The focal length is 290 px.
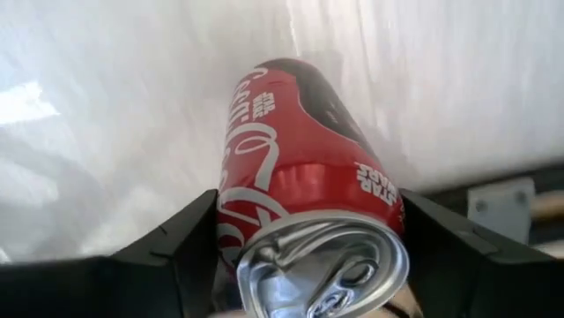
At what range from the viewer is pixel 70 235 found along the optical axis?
0.234 meters

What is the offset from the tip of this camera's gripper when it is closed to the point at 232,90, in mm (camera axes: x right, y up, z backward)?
(-44, 65, -83)

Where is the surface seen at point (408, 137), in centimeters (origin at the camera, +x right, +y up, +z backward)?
(9.4, 1.7, -21.3)

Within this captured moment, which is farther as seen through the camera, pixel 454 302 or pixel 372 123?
pixel 372 123

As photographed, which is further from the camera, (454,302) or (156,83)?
(156,83)

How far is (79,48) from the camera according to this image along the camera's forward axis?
17.6cm

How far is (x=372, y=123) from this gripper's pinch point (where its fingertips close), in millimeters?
120

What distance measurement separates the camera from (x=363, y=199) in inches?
2.92

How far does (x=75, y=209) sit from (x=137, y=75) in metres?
0.124

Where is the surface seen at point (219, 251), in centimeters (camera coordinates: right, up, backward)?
(-1.9, -2.7, -8.5)

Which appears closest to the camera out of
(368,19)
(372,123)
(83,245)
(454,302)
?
(454,302)

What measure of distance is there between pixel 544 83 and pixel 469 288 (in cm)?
21.8

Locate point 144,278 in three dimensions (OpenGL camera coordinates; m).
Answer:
(-0.026, -0.022, -0.053)

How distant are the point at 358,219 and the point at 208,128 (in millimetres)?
154

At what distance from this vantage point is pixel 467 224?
7.3cm

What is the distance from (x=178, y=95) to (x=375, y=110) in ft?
0.450

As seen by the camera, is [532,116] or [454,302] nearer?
[454,302]

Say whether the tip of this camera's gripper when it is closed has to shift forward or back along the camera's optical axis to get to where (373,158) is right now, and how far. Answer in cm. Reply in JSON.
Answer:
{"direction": "back", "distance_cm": 1.9}

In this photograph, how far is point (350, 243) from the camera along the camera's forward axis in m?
0.074

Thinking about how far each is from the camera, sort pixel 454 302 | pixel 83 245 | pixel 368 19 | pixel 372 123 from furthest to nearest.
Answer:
pixel 83 245
pixel 372 123
pixel 368 19
pixel 454 302

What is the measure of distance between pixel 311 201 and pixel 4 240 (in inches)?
11.46

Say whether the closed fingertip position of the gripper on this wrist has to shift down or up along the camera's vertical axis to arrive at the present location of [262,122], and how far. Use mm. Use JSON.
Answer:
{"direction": "up", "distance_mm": 32}

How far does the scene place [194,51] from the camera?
0.592 feet

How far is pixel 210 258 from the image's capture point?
82 mm

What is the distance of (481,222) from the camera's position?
0.740ft

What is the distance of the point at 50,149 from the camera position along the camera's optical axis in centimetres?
20.3
